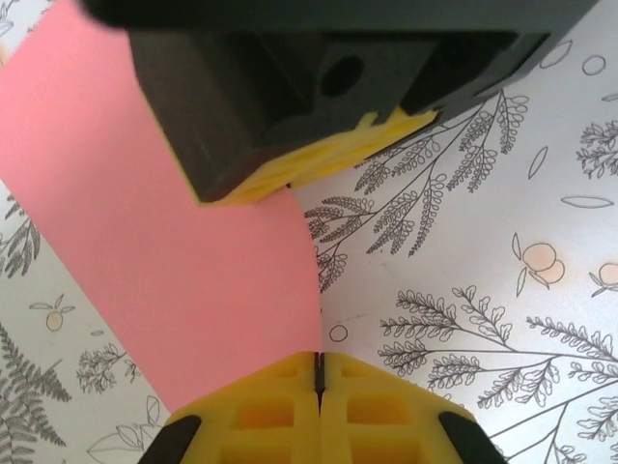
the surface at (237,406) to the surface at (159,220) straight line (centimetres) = 9
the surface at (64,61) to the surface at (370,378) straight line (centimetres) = 16
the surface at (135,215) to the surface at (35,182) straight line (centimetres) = 5
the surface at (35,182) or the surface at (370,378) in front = surface at (370,378)
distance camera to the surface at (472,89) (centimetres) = 6
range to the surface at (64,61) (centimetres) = 15
